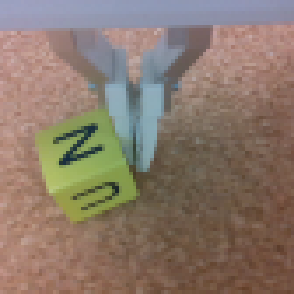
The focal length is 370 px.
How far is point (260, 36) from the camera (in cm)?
22.2
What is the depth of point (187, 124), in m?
0.196
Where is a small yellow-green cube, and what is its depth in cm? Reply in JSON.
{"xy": [85, 166], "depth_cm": 14.8}
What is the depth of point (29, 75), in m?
0.231
